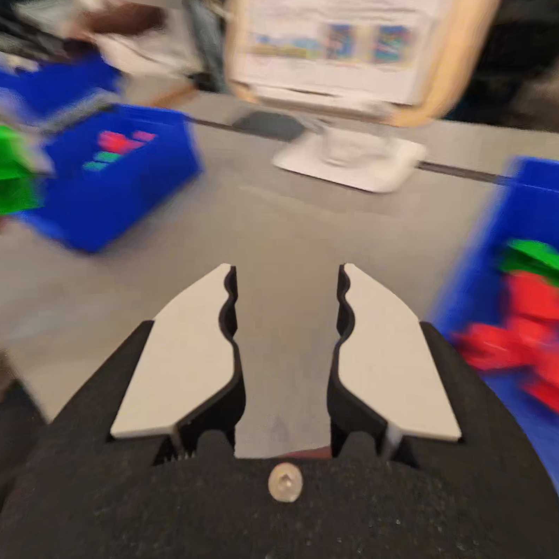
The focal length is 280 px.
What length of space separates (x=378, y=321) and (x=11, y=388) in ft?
1.81

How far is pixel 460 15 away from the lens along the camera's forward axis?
277 millimetres

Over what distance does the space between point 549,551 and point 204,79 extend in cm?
165.2

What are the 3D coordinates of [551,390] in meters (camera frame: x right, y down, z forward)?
(0.210, 0.086, 0.206)

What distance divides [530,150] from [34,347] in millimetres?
766

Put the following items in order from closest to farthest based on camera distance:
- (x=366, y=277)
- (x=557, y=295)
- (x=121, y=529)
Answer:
(x=121, y=529) < (x=366, y=277) < (x=557, y=295)

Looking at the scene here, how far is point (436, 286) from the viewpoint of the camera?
31.1cm

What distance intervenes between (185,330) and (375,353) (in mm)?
57

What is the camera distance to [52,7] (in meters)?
2.31

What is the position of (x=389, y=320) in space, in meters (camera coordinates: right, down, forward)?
(0.036, 0.014, 0.090)

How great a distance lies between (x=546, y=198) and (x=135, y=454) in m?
0.38

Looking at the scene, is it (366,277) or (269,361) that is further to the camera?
(269,361)

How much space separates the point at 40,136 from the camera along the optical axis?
2.620ft

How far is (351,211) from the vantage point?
1.384ft

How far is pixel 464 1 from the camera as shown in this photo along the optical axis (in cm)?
27.3

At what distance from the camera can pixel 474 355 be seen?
0.778 ft

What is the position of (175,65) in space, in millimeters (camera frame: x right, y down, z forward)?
(-432, -900, 1236)

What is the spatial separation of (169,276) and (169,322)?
328 mm

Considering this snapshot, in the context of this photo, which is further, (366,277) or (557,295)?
(557,295)

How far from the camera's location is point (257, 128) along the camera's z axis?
67.1 centimetres

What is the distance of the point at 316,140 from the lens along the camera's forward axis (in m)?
0.58

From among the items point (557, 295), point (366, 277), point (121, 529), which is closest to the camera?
point (121, 529)
